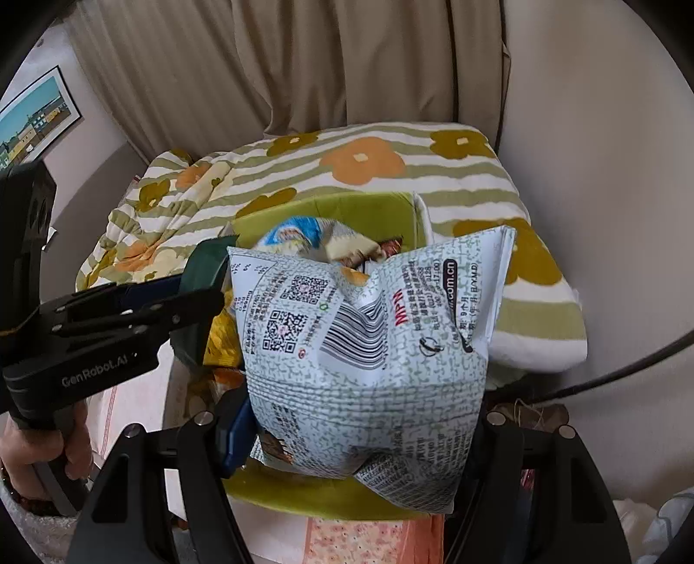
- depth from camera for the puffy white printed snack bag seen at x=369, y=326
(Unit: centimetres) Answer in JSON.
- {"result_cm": 8.8}
